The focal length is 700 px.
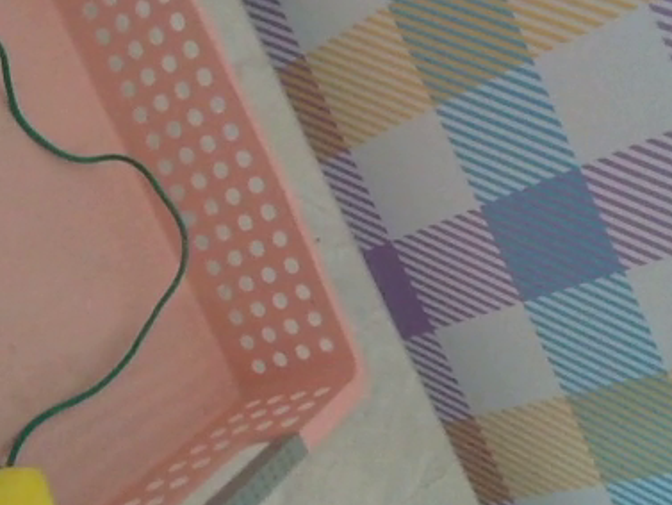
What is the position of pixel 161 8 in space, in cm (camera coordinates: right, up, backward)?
(-8.6, 12.1, -35.3)

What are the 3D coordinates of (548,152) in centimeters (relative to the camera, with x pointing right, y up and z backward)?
(16.2, 7.6, -52.0)

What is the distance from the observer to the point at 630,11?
46.1 cm

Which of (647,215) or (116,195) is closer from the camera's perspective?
(116,195)

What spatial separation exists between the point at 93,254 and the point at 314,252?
10.8 cm

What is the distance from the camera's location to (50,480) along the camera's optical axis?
30.5cm

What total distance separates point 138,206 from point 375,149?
0.26 meters

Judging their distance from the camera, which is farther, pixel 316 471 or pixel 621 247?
pixel 621 247

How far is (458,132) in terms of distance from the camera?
0.55m

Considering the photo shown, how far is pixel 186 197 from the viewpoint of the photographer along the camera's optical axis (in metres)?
0.38

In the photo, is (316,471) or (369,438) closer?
(316,471)

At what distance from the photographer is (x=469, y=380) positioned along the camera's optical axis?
61.7 cm

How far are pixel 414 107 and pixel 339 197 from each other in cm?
10.9

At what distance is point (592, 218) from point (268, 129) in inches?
9.89

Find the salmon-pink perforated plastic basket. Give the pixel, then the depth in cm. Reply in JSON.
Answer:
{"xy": [250, 218], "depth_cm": 36.5}

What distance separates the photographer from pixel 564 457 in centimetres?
59.5

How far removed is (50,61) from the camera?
1.208 ft

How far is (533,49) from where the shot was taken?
501 millimetres

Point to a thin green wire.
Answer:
(109, 157)
